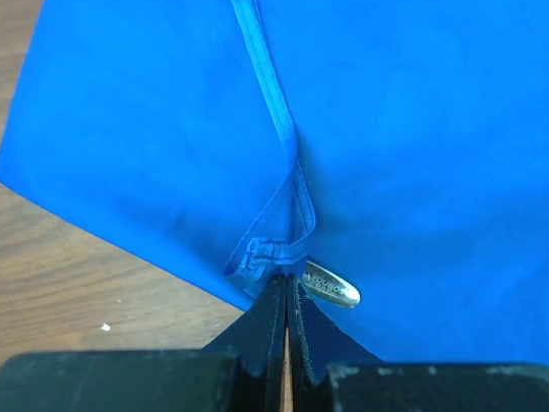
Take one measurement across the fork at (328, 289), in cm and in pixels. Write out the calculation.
Physical size: about 1.5 cm
Edge pixels: (324, 299), (336, 276)
Size in pixels = sqrt((336 - 324)^2 + (299 - 276)^2) = 26 px
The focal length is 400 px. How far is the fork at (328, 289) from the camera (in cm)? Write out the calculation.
Depth = focal length * physical size / size in pixels = 400 * 1.5 / 26 = 23.1 cm
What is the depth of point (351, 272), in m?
0.211
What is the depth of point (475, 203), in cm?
19.4
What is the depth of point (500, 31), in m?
0.179
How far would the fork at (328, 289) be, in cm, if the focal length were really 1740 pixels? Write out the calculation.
Depth = focal length * physical size / size in pixels = 1740 * 1.5 / 26 = 100.4 cm
